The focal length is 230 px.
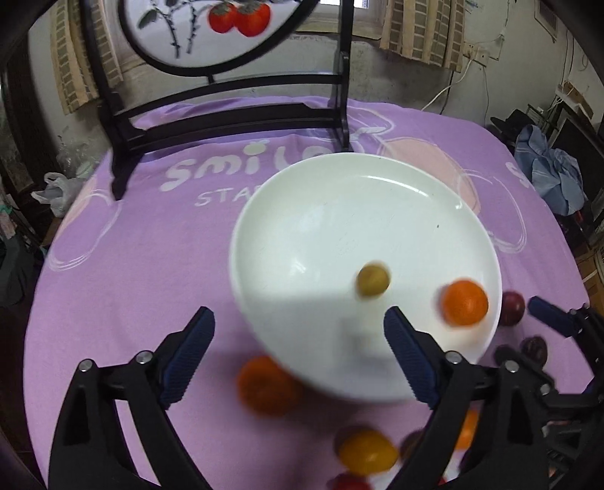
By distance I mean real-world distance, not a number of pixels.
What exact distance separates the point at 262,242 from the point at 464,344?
200mm

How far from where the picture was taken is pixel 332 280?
196 mm

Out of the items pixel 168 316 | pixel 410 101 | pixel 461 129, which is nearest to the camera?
pixel 168 316

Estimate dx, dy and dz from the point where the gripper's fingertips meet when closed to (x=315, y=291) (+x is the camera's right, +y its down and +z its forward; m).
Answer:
(0.014, 0.001, 0.060)

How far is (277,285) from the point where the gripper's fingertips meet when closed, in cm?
6.2

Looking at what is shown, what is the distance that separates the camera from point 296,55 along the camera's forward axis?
64.5 cm

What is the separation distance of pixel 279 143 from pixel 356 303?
0.245 meters

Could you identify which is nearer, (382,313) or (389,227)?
(382,313)

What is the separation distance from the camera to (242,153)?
295 mm

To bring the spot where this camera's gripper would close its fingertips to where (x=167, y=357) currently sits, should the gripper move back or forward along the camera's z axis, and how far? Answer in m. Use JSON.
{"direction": "back", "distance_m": 0.062}

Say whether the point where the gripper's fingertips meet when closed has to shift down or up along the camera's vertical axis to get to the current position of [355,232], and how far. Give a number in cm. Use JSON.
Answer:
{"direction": "up", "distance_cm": 5.0}

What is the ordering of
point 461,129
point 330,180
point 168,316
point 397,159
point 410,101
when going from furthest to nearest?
point 410,101
point 461,129
point 397,159
point 330,180
point 168,316

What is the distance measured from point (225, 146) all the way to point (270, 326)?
0.893ft

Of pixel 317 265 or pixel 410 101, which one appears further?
pixel 410 101

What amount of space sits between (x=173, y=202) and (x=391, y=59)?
0.951 m

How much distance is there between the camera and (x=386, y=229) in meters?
0.226

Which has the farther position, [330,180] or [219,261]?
[330,180]

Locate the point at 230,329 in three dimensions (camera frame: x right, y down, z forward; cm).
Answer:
(-5.5, 6.7, 17.5)

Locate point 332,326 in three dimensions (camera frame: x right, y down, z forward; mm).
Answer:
(27, 61, 174)

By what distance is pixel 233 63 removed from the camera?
0.201 m

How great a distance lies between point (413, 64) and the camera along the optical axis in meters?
0.639

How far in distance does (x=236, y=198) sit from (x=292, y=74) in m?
0.175

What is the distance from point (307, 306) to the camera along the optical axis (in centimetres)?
18.3

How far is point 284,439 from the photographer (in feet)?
0.420

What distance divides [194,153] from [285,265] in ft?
0.776

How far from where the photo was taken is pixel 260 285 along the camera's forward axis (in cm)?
18.1

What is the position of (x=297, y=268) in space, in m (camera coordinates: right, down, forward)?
(-0.001, 0.017, 0.202)
